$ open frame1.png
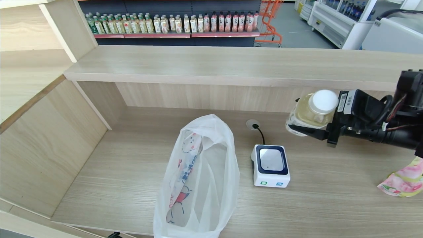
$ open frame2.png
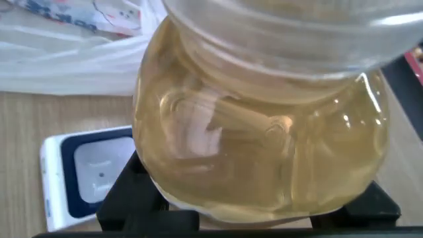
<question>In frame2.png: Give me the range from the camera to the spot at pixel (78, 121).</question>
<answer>about 275 mm</answer>
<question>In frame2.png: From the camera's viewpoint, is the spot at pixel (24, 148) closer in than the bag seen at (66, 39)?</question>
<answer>yes</answer>
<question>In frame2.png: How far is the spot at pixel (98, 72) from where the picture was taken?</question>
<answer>about 293 mm</answer>
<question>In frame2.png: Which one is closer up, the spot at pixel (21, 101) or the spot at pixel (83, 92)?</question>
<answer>the spot at pixel (21, 101)</answer>
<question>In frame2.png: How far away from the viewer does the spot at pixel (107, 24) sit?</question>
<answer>about 332 mm</answer>
